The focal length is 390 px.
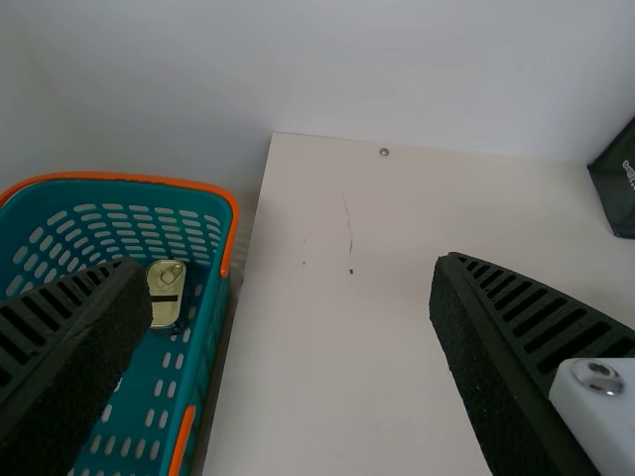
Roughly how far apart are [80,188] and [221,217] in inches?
7.13

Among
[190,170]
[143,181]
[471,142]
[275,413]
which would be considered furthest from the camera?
[190,170]

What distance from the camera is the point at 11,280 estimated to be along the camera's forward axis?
0.43 metres

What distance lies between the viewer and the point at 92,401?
0.09 meters

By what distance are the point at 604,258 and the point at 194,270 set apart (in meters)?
0.57

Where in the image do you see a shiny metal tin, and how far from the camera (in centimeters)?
[166,284], 54.5 centimeters

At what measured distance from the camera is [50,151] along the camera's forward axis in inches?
23.33

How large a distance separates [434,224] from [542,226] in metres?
0.15

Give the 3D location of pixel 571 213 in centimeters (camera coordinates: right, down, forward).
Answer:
(35.8, -2.5, 54.0)

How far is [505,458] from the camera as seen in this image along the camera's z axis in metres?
0.07

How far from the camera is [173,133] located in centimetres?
61.1

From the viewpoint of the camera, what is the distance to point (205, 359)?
383 millimetres

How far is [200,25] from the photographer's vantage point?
466 mm

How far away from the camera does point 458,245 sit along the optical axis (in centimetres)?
50.2

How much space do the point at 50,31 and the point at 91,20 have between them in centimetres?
6.4

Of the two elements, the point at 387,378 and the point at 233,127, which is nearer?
the point at 387,378

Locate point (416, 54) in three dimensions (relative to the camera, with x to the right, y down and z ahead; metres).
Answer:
(0.121, -0.219, 0.473)

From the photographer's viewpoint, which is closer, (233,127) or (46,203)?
(46,203)
